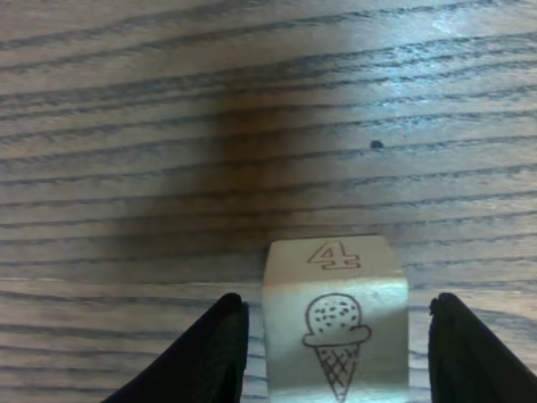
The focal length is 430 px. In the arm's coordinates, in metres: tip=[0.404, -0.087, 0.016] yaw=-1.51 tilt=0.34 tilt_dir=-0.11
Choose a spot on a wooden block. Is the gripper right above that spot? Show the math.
Wooden block: at (336, 284)
Where the gripper would land: (328, 317)
Offset right in the image ≈ 0.001 m
Offset up in the image ≈ 0.011 m
Image right, in the arm's axes = (cos(yaw), sin(yaw)) = (cos(-1.51), sin(-1.51)) = (0.061, -0.998)
Image up, in the arm's axes = (-sin(yaw), cos(yaw)) = (0.998, 0.061)
Move = offset right · image right + offset up · image up = 0.001 · (0.061, -0.998) + 0.011 · (0.998, 0.061) = (0.011, 0.000) m
Goal = tip + move = (0.404, -0.087) + (0.011, 0.000) = (0.415, -0.087) m
Distance to move = √(0.011² + 0.000²) = 0.011 m
Lined up (within 0.02 m)? 0.011 < 0.02, so yes
